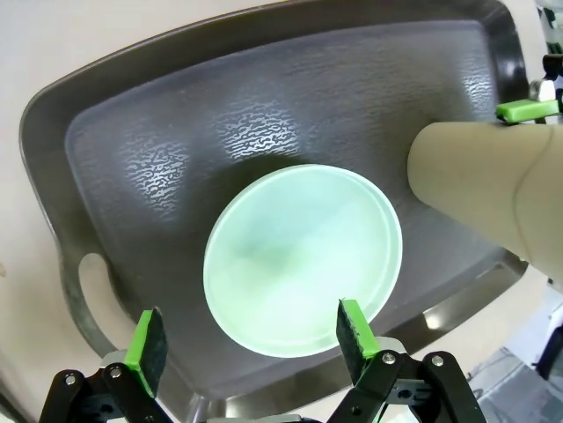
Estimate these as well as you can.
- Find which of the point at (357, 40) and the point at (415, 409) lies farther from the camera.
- The point at (357, 40).
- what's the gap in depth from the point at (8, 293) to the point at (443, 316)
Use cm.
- 8.6 cm.
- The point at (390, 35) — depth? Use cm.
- 19.1 cm.
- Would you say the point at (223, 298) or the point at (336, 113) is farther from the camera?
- The point at (336, 113).
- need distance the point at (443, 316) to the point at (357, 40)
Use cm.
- 25.1 cm.
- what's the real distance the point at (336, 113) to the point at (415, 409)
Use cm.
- 17.3 cm.
